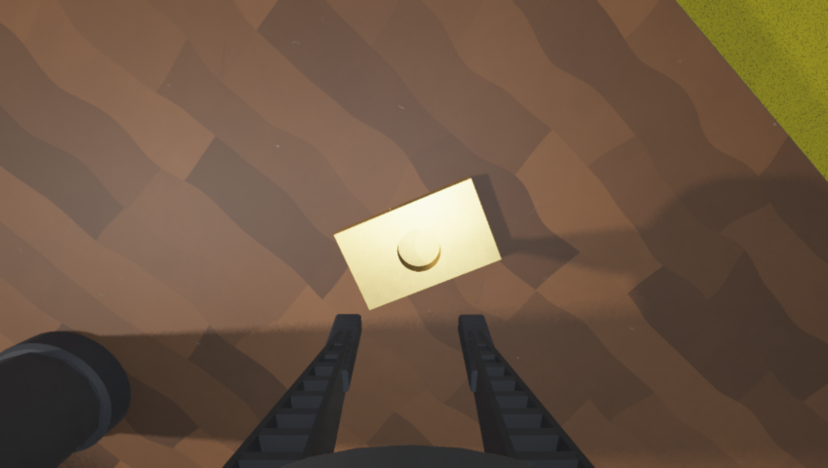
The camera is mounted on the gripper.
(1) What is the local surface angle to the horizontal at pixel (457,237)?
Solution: 0 deg
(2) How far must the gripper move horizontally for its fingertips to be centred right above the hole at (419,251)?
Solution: 1.0 centimeters
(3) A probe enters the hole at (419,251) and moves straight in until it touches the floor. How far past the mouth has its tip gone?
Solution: 1.3 centimeters
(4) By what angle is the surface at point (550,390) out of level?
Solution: 0 deg
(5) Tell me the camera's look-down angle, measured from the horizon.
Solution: 78 deg
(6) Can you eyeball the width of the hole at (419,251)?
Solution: 2.8 centimeters
